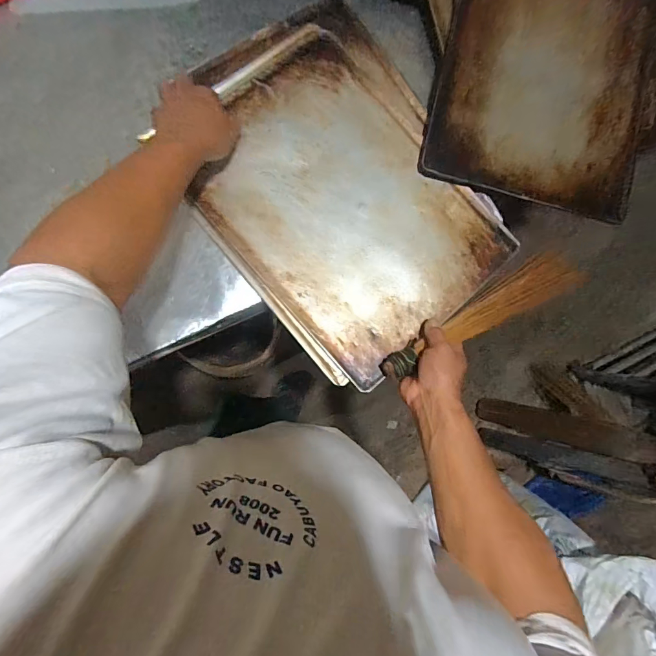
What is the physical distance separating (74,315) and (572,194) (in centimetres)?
66.5

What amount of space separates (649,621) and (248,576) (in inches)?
46.42

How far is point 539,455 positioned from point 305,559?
1.392m

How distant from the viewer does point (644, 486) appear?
3.325 ft

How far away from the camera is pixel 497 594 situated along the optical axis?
351 millimetres

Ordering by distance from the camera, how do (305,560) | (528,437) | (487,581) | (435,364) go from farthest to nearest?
(528,437) → (435,364) → (487,581) → (305,560)

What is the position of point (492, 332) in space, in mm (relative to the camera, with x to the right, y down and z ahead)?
(653, 17, 1485)

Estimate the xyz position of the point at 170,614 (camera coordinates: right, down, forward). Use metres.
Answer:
(-0.059, 0.107, 0.140)

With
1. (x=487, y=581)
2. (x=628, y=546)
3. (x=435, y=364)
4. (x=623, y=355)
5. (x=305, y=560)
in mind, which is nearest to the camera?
(x=305, y=560)

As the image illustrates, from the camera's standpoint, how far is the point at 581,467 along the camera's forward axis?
3.907 feet

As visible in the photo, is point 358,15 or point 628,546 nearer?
point 358,15

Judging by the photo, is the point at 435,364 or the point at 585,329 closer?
the point at 435,364

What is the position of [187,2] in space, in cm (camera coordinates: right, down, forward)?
(-21.8, -50.3, 57.9)

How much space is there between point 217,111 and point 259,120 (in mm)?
96

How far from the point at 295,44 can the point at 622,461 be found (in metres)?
1.301

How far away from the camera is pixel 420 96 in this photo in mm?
597

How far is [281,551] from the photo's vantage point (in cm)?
18.9

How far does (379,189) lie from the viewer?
56.0 centimetres

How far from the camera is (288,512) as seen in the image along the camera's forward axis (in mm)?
217

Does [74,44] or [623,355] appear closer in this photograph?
[74,44]

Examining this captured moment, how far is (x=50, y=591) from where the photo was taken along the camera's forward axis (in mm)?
121

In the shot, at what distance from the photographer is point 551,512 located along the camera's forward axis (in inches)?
41.85

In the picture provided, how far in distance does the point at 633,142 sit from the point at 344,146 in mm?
457
